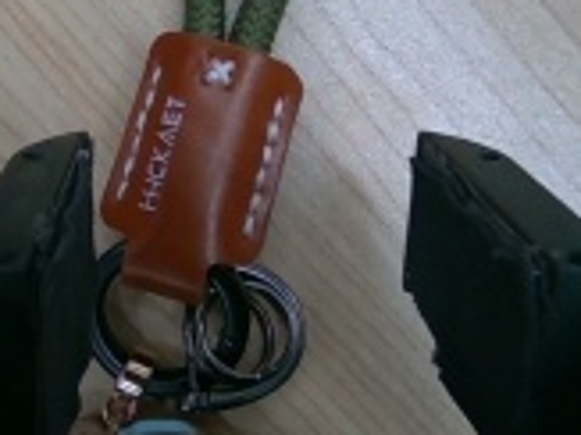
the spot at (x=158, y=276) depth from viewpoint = 11.7 cm
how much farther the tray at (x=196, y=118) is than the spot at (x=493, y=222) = tray not found
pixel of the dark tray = not found
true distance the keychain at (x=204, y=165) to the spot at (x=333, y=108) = 2.8 cm
